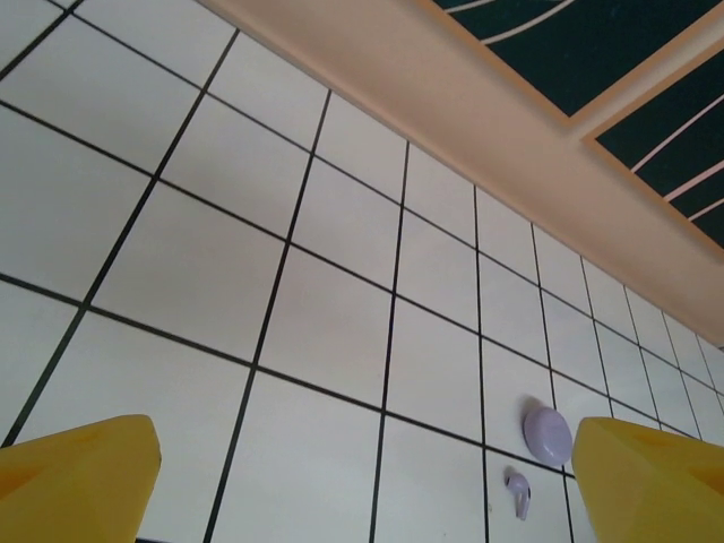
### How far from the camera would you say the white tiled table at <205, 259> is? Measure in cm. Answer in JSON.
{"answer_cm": 29.1}

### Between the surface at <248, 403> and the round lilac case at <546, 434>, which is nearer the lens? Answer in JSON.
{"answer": "surface at <248, 403>"}

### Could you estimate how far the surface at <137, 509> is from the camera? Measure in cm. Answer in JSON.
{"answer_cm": 8.5}

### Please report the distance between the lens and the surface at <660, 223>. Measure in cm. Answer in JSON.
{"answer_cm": 58.2}

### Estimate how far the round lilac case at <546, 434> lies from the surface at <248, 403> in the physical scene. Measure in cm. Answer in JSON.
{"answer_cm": 25.9}

